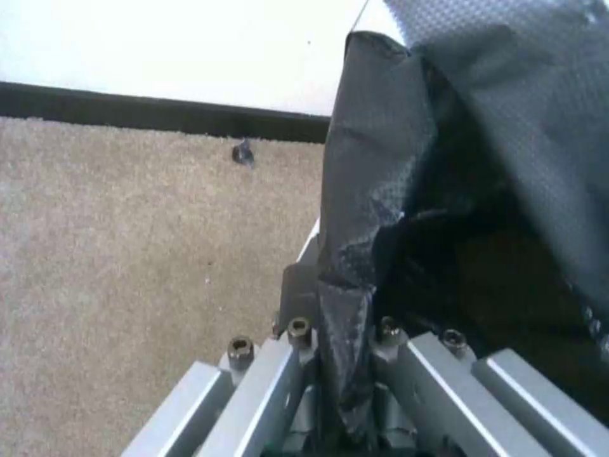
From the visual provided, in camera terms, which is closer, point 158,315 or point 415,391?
point 415,391

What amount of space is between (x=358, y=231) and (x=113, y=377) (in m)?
0.432

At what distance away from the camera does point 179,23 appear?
17.23 inches

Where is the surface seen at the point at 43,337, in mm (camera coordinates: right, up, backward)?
(-342, -104, -405)

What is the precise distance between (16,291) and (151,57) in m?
0.309

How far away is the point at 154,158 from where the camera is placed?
0.540 meters

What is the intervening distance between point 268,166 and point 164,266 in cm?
22.9

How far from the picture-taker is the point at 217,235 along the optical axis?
51.9 centimetres

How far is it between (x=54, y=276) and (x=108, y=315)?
0.090 m

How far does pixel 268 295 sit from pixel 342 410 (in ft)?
1.370

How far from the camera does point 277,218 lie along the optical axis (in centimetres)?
56.0

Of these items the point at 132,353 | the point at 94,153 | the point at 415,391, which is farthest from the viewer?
the point at 94,153

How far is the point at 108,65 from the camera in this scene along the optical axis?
46.8cm

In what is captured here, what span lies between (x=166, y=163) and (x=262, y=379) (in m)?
0.529

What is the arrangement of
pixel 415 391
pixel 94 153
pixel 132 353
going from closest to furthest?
pixel 415 391, pixel 132 353, pixel 94 153

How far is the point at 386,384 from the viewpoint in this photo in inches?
3.85

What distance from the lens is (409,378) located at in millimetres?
88

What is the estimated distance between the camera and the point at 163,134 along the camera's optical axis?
559 millimetres

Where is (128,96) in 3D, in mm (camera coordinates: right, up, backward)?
(-290, 169, -511)

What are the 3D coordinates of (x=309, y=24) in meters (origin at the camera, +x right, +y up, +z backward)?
(0.009, 0.231, -0.460)

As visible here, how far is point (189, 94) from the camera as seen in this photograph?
52.5 centimetres

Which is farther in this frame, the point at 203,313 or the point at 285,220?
the point at 285,220
